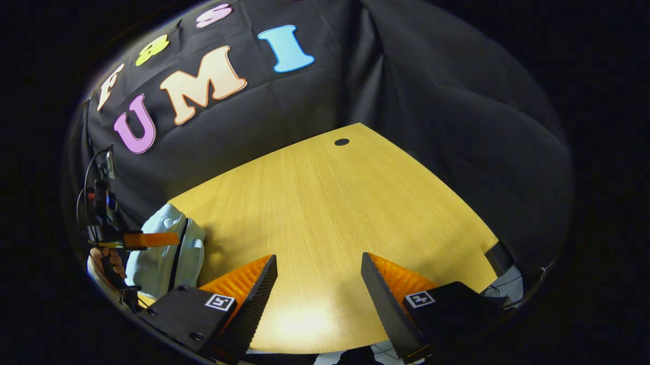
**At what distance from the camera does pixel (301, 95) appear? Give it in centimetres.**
61.5 centimetres.

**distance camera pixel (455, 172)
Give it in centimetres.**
63.3 centimetres.

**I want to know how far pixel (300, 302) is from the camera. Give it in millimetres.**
221 millimetres.

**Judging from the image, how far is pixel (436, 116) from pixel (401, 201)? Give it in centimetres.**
55.1 centimetres.

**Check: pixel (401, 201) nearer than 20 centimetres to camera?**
Nope.

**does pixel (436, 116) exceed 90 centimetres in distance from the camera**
Nope.

